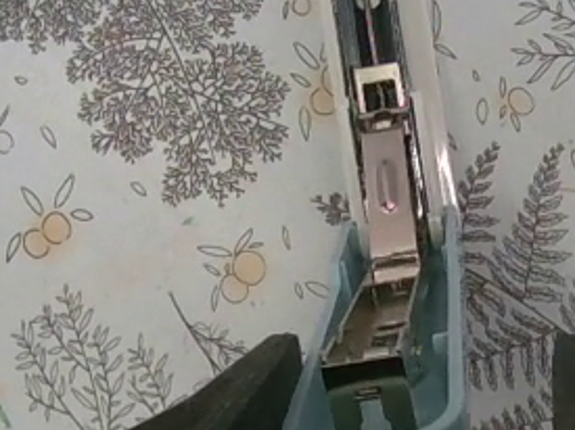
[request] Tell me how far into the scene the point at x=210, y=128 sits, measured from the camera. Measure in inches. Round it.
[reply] 10 in
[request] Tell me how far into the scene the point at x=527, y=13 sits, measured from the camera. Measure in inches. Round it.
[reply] 9 in
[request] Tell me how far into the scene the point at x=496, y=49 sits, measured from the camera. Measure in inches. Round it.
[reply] 9 in
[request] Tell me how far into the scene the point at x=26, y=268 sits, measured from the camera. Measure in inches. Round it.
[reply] 10 in
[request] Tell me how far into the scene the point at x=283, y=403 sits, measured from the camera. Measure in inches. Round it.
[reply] 5 in
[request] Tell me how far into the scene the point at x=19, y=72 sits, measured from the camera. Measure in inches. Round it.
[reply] 10 in
